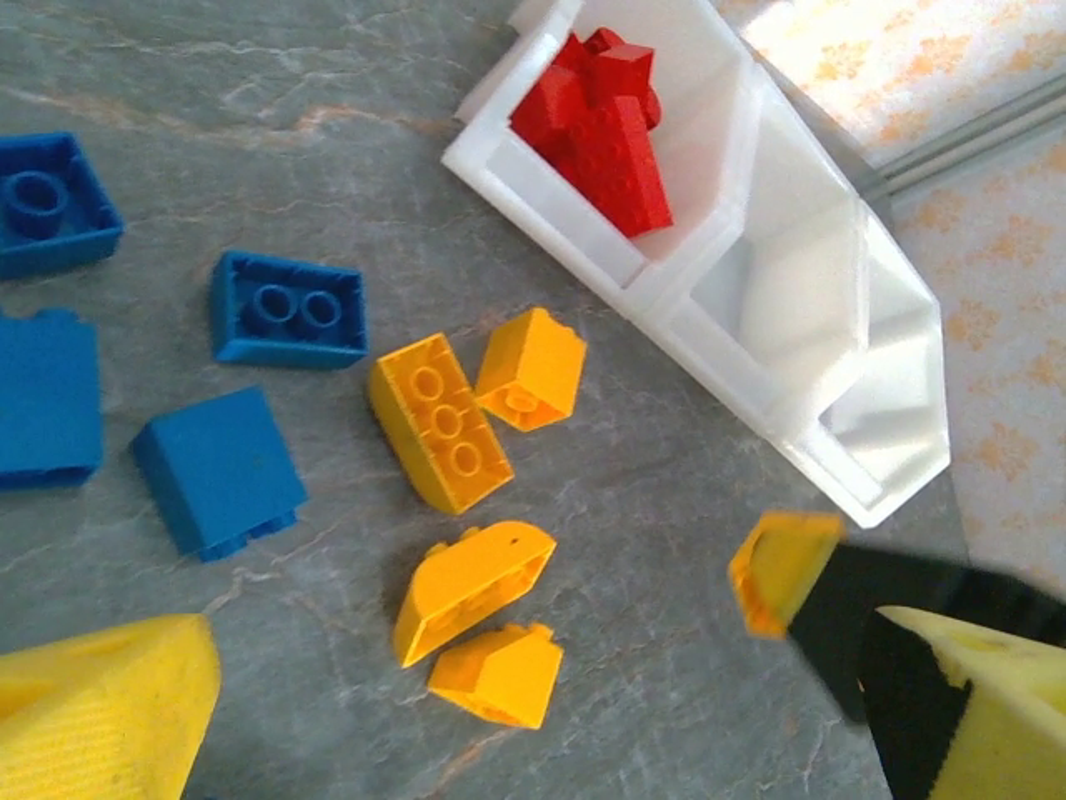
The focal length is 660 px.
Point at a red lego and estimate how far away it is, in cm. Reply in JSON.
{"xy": [620, 182], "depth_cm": 30.9}
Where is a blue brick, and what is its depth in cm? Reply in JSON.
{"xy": [60, 224], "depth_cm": 18.9}
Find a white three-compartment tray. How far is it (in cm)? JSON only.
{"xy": [778, 290], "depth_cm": 43.3}
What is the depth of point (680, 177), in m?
0.35
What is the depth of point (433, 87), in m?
0.32
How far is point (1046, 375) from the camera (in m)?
0.63
